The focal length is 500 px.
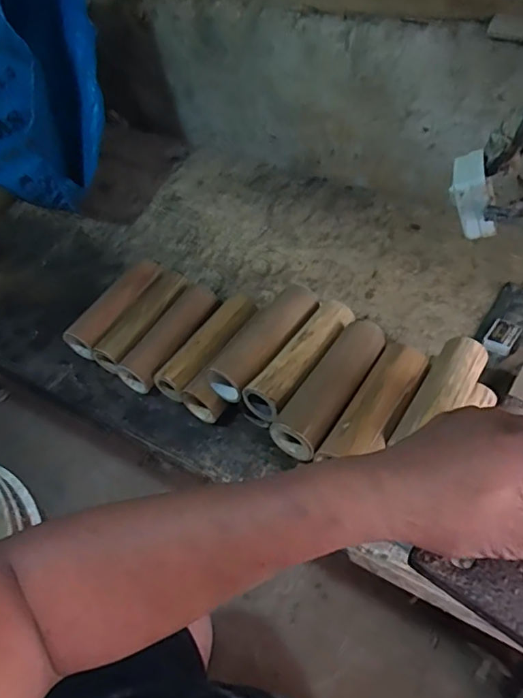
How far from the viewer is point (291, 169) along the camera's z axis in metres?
1.07

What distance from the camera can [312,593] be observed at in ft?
3.30

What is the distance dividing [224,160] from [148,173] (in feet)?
0.57

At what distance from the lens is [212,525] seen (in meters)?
0.30

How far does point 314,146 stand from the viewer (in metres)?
1.02

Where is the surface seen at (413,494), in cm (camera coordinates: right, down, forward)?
(8.2, 7.8, 27.2)

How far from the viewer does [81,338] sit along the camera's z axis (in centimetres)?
73.4

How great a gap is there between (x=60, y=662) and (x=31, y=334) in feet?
2.00

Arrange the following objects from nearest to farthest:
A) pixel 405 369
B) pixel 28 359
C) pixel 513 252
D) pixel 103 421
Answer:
pixel 405 369
pixel 103 421
pixel 28 359
pixel 513 252

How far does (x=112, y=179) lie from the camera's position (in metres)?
1.04

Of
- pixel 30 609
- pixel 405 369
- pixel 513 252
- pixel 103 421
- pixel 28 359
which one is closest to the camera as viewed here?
pixel 30 609

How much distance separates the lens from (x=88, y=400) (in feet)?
2.34

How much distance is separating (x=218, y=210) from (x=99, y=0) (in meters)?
0.49

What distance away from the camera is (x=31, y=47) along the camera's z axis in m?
0.76

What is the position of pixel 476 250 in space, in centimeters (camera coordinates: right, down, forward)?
(37.0, -16.9, 86.2)

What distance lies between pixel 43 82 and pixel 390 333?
674mm

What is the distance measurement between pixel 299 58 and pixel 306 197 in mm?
248

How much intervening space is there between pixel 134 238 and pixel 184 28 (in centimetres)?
44.8

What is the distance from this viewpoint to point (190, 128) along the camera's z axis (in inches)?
44.46

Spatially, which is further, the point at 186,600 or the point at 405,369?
the point at 405,369

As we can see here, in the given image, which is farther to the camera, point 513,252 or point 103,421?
point 513,252

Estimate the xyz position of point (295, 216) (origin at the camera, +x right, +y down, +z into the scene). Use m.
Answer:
(0.066, -0.256, 0.963)

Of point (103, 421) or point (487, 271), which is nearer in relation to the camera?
point (103, 421)
